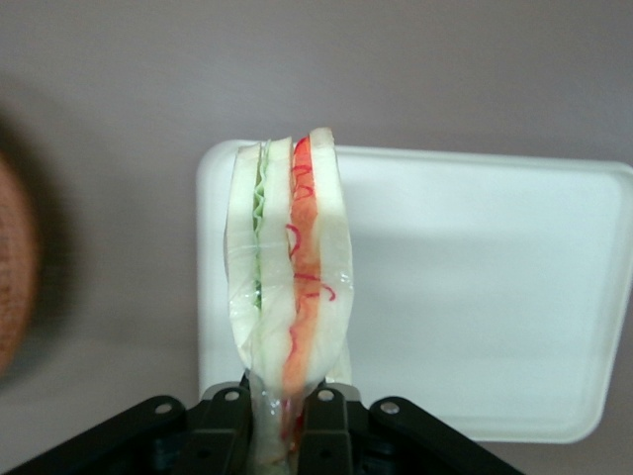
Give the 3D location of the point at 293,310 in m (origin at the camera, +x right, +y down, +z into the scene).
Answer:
(-0.009, 0.023, 0.131)

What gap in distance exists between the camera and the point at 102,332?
0.345 m

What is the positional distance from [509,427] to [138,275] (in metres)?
0.381

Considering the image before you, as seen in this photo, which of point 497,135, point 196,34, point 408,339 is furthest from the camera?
point 408,339

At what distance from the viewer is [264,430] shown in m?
0.117

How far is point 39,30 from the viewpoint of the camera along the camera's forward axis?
29.8 cm

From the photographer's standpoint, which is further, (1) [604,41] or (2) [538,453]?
(2) [538,453]

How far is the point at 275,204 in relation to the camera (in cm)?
15.0

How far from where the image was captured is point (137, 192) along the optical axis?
32.4 centimetres

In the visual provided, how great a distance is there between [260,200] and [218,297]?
212mm

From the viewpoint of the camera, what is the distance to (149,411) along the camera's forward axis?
0.106 m

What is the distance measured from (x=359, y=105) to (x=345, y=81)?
0.022 meters

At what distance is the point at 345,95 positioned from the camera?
315mm

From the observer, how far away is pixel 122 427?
10.1 centimetres

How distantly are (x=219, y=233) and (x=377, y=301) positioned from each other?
15.2 centimetres

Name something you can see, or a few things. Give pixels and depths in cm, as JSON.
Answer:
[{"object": "brown worktop", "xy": [297, 70], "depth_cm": 31.0}, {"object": "sandwich", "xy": [289, 296], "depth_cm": 13.3}]

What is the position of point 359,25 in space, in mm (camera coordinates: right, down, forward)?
(32, -174, 305)
